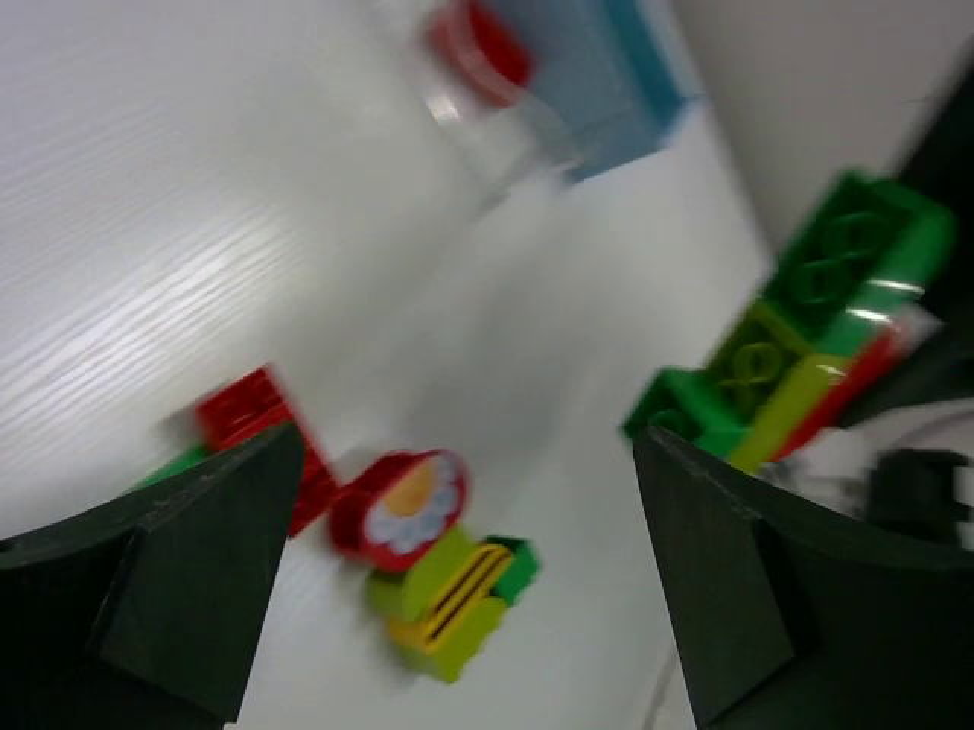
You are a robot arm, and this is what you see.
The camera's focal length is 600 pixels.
- In the direction the fingers point, how far is the solid green plastic brick near (868, 251) ahead of the jaws?
- Looks like 4.7 centimetres.
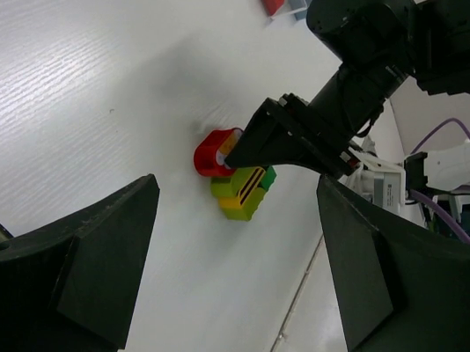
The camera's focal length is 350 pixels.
- In the direction the fingers point, how far is the green brick near (270, 175) ahead of the jaws?
- Looks like 16.4 centimetres.
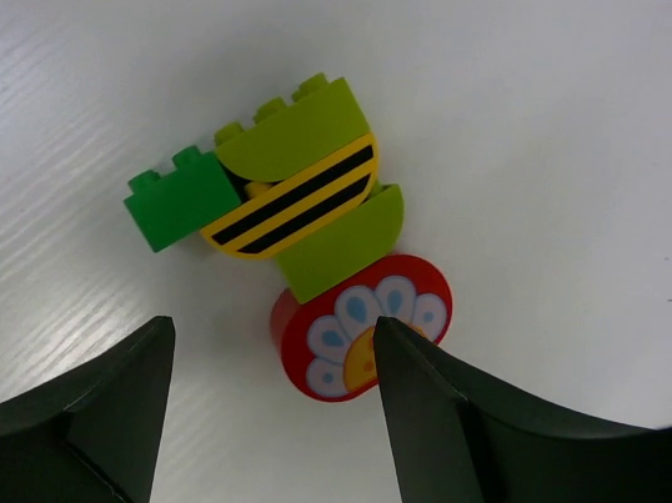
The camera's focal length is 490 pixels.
- In the direction the fingers point, how far is the green lego brick near (170, 206) ahead of the jaws?
- Looks like 3.2 centimetres.
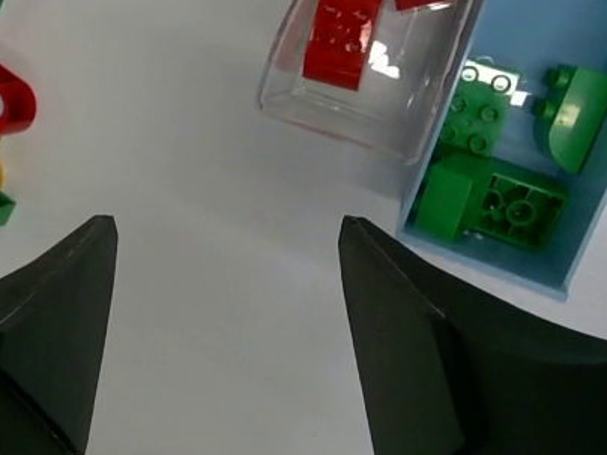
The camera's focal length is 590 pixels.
- In the direction the fingers point, how far is the green lego brick near (573, 113) ahead of the jaws?
- Looks like 10.5 centimetres.
